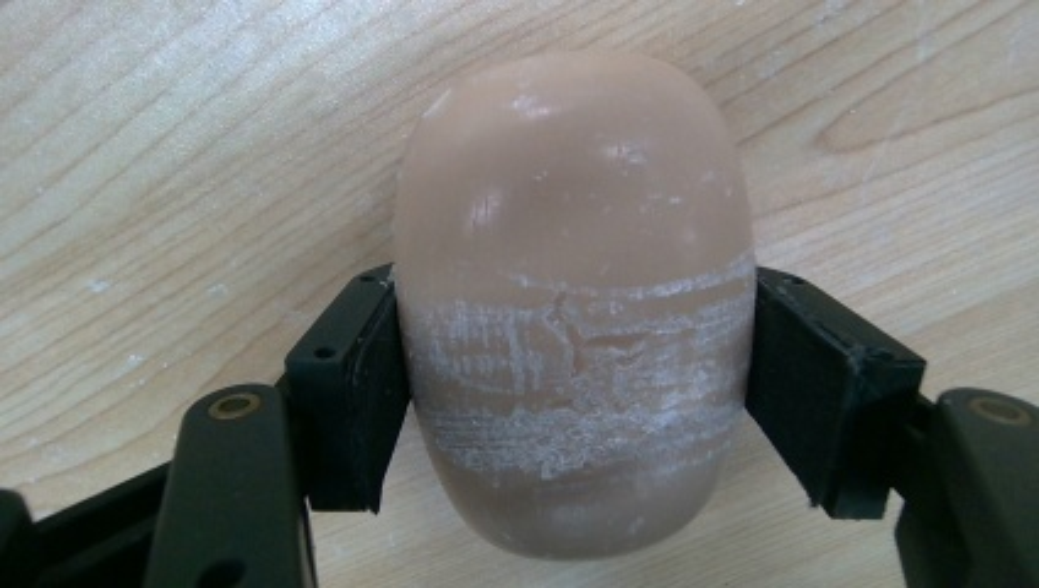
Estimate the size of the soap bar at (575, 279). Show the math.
Physical span ≈ 7.3 cm
Opposite edges: (553, 54), (603, 554)
Span in pixels = √((603 - 553)² + (554 - 54)²) = 502 px
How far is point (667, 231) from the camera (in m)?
0.066
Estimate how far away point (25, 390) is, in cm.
10.5
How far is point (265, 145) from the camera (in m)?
0.091
